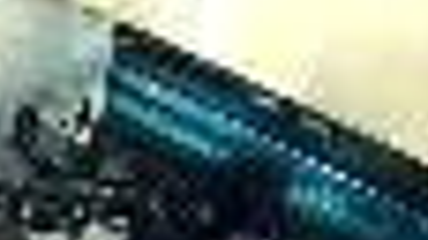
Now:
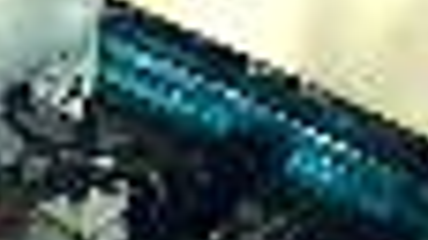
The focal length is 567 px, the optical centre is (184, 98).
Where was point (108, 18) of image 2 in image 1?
[118, 47]
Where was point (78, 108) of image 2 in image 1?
[85, 136]
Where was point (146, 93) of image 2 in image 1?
[152, 123]
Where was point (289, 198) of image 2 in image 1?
[288, 228]
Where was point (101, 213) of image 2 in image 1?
out of view
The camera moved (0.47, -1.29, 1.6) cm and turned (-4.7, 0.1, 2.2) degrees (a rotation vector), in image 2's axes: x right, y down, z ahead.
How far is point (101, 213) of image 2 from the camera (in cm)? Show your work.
Match in image 1: out of view, so can't triangulate
Estimated depth ≈ 141.0 cm
